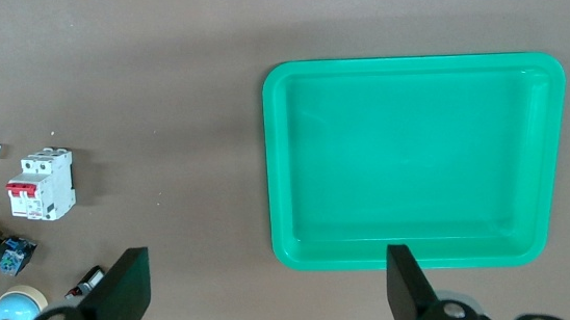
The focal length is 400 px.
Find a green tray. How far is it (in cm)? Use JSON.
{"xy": [420, 152], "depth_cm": 48.7}
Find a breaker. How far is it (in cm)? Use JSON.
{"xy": [41, 193], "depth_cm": 45.3}
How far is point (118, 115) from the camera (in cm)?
49.1
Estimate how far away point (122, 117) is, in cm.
49.2
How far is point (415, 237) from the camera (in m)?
0.514
